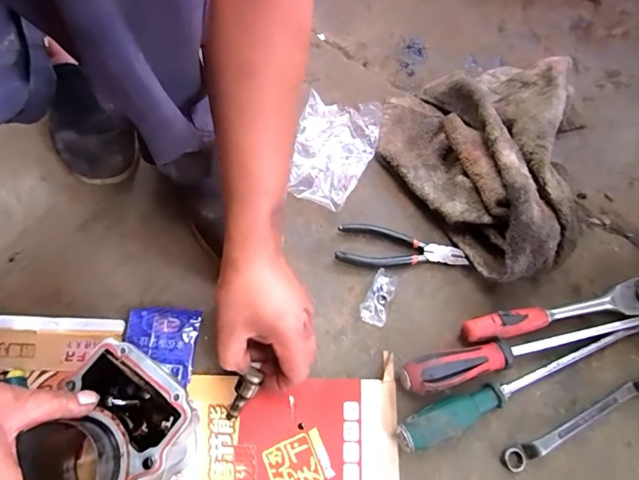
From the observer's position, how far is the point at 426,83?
2.031 ft

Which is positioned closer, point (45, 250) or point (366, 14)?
point (45, 250)

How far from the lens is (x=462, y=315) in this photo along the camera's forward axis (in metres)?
0.46

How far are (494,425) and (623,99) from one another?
51.4cm

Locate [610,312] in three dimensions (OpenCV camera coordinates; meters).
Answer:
(0.331, 0.082, 0.478)

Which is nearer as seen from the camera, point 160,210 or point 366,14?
point 160,210

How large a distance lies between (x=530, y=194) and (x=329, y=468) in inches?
13.62

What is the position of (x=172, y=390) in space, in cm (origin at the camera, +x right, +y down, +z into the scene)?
(-12.3, 12.5, 35.2)

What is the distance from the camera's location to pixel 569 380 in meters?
0.46

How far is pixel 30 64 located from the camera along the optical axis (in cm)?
41.2

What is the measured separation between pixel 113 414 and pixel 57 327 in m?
0.15

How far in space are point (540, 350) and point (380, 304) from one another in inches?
6.97

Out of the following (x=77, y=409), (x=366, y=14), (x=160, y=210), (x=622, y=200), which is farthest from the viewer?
(x=366, y=14)

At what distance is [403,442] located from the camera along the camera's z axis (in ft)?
1.33

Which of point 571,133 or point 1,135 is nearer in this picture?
point 1,135

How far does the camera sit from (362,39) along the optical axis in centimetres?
63.8

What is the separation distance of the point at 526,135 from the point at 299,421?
1.320 ft

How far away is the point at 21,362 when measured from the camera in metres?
0.43

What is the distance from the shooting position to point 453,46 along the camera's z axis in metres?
0.64

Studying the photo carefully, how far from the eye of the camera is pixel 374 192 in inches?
20.65

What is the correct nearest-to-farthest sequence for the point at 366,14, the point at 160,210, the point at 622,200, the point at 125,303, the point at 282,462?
1. the point at 282,462
2. the point at 125,303
3. the point at 160,210
4. the point at 622,200
5. the point at 366,14

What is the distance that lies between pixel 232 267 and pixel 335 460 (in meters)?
0.21

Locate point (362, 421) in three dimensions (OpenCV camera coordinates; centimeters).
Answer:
(4.2, 17.8, 41.6)
